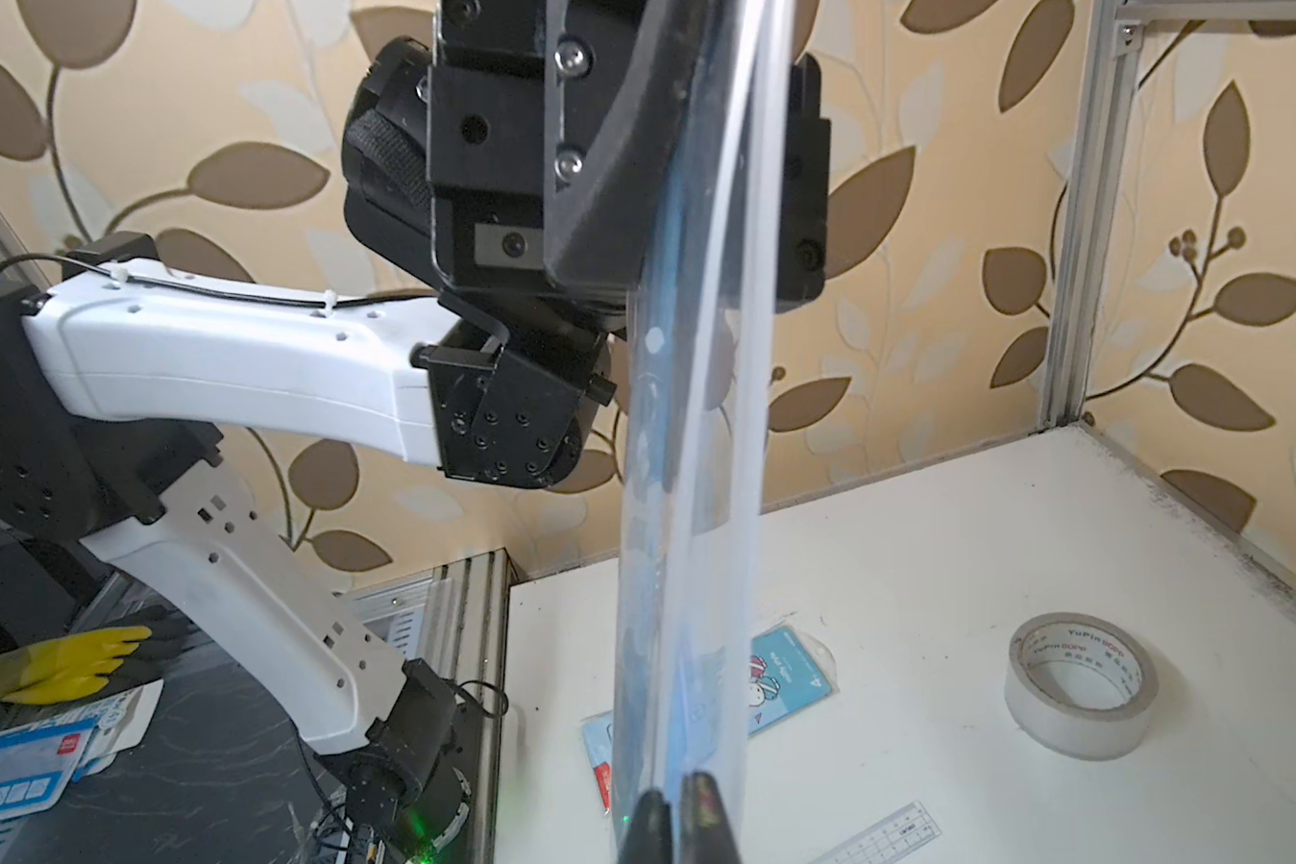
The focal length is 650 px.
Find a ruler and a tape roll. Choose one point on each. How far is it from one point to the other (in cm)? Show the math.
Ruler: at (874, 847), depth ≈ 46.0 cm
Tape roll: at (1080, 671), depth ≈ 51.8 cm
Gap in the image plane ≈ 20.9 cm
Depth gap = 51.8 - 46.0 = 5.8 cm
Total distance = sqrt(gap in the image plane^2 + depth gap^2) = sqrt(20.9^2 + 5.8^2) = 21.7 cm
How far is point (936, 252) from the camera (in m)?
0.719
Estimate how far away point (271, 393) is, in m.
0.281
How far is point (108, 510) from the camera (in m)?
0.323
